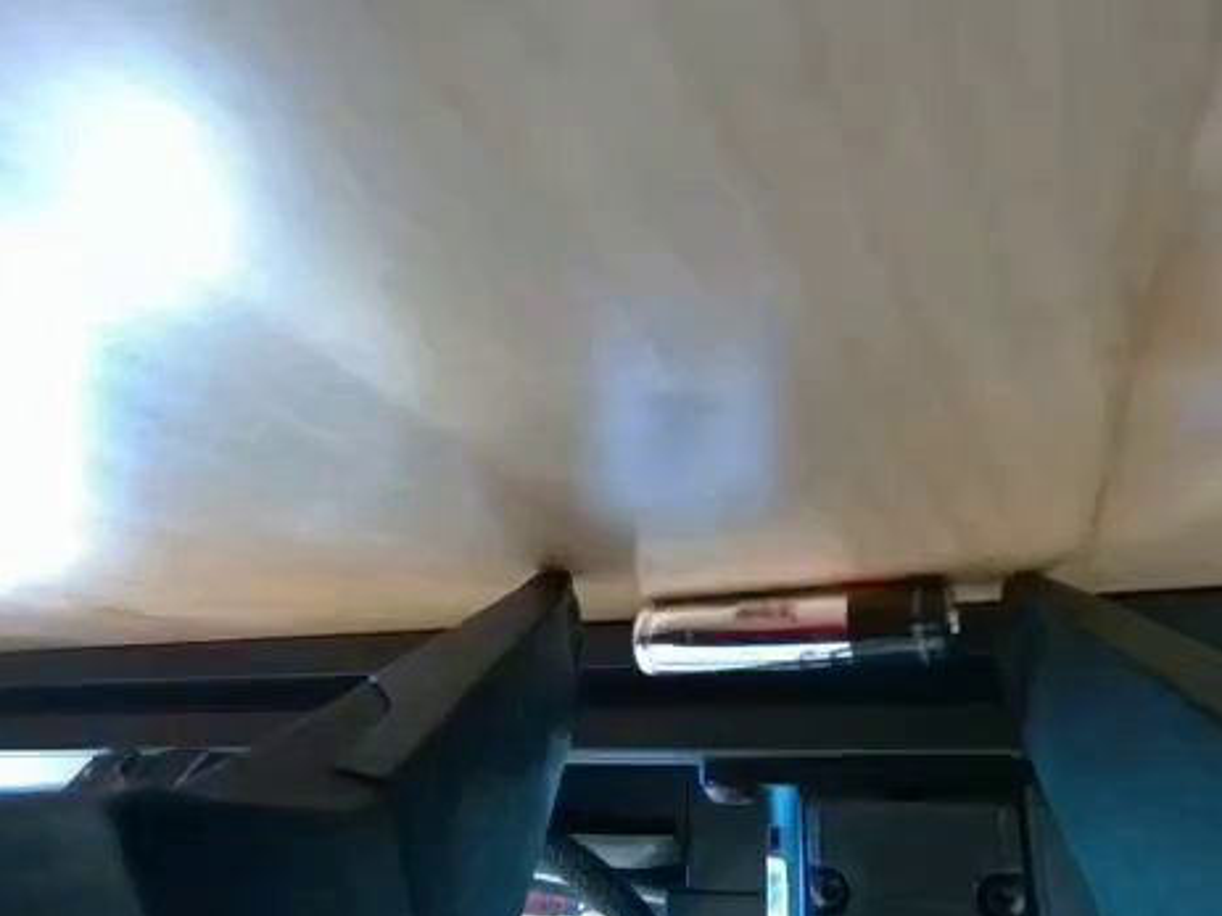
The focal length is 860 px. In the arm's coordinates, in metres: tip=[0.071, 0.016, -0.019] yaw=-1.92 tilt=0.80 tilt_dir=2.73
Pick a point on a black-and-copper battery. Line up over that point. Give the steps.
Black-and-copper battery: pixel (888, 621)
Spot straight below the gripper: (794, 620)
Offset right in the picture ≈ 0.012 m
Offset up in the picture ≈ 0.002 m
Picture right, in the arm's axes = (cos(yaw), sin(yaw)) = (cos(-1.92), sin(-1.92)) = (-0.342, -0.940)
Picture up, in the arm's axes = (-sin(yaw), cos(yaw)) = (0.940, -0.342)
Move = offset right × picture right + offset up × picture up = 0.012 × (-0.342, -0.940) + 0.002 × (0.940, -0.342) = (-0.002, -0.012) m
New position = tip + move = (0.071, 0.016) + (-0.002, -0.012) = (0.069, 0.004) m
Length of the move = √((-0.002)² + (-0.012)²) = 0.012 m
Lined up to begin with (within 0.02 m)? 0.012 < 0.02, so yes
